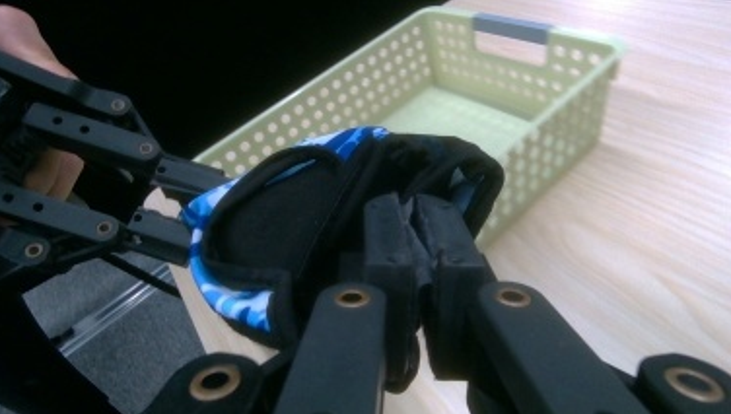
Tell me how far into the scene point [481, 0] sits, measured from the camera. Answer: Roughly 58 centimetres.
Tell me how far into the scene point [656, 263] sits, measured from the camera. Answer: Roughly 27 centimetres.
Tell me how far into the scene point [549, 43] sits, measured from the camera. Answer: Roughly 34 centimetres.
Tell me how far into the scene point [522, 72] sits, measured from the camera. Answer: Roughly 37 centimetres.
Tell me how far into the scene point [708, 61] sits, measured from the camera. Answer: Roughly 37 centimetres.
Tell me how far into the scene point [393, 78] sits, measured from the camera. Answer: Roughly 44 centimetres.
